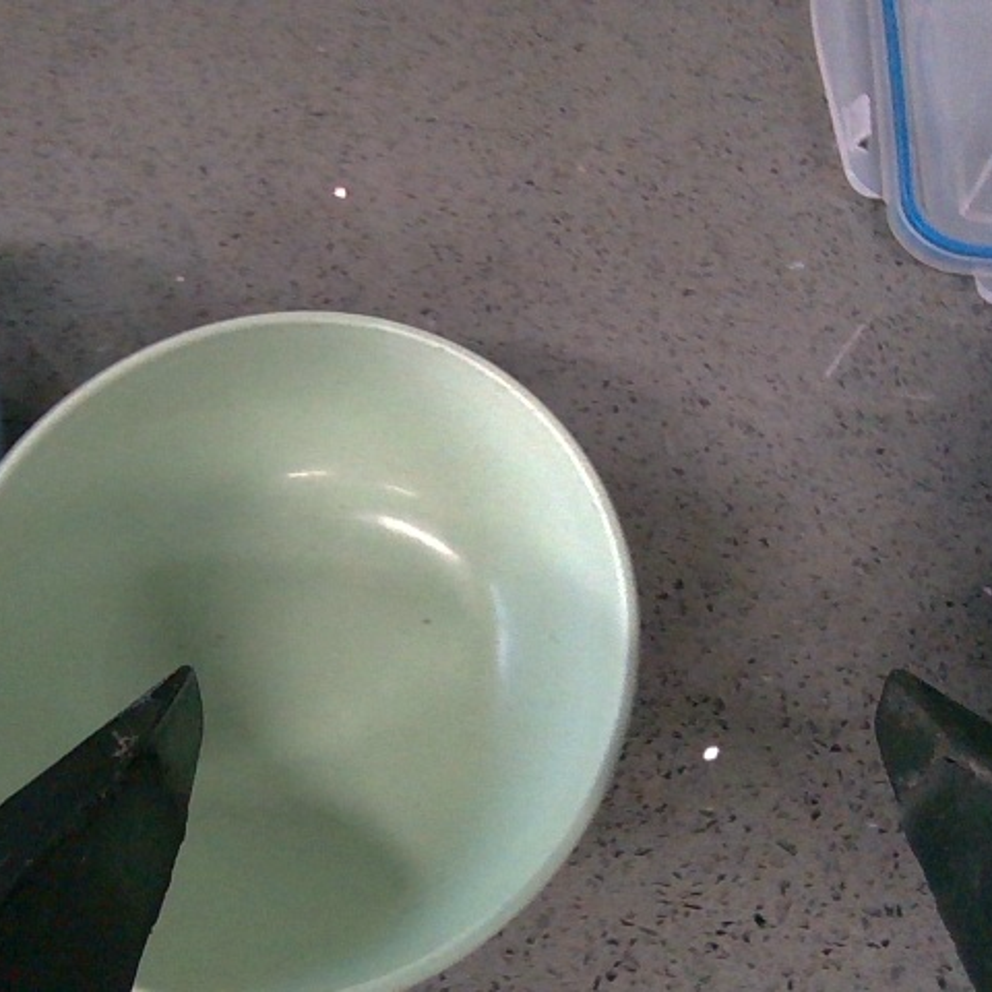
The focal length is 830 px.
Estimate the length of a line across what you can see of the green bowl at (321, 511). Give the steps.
Real span ≈ 13.1 cm
Edges: (21, 443), (557, 864)
Apparent span = √((557 - 21)² + (864 - 443)²) = 682 px
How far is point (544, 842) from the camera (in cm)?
13.9
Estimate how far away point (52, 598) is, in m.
0.174
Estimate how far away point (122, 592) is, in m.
0.191
